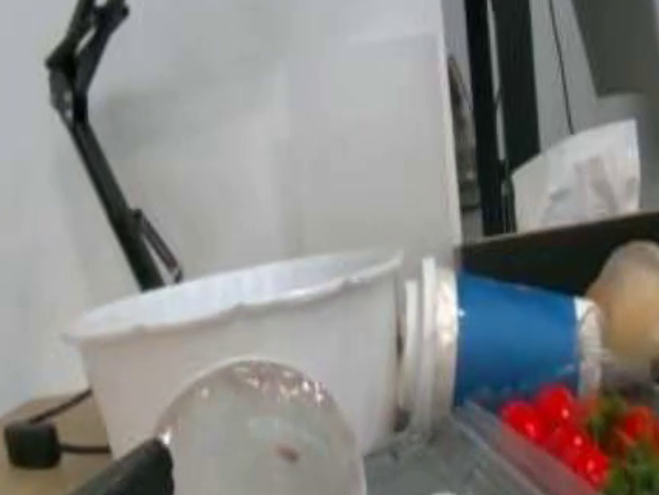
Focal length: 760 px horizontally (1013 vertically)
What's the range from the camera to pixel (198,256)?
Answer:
32.8 inches
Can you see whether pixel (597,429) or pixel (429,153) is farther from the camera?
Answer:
pixel (429,153)
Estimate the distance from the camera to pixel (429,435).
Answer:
17.8 inches
